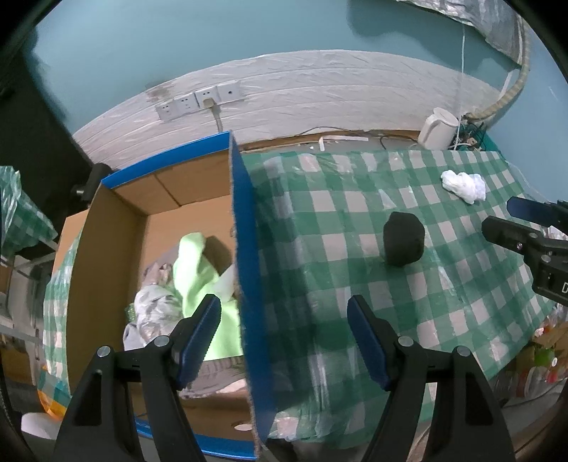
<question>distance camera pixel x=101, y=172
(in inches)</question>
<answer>~27.9 inches.</answer>
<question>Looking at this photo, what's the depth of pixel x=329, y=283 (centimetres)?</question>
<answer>~24.1 centimetres.</answer>
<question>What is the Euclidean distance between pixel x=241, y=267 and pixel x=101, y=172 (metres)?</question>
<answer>~1.029 metres.</answer>
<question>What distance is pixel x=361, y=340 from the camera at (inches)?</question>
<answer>~3.4 inches.</answer>
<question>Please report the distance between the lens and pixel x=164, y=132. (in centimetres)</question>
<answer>~73.9 centimetres.</answer>
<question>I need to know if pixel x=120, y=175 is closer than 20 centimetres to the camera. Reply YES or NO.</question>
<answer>NO.</answer>
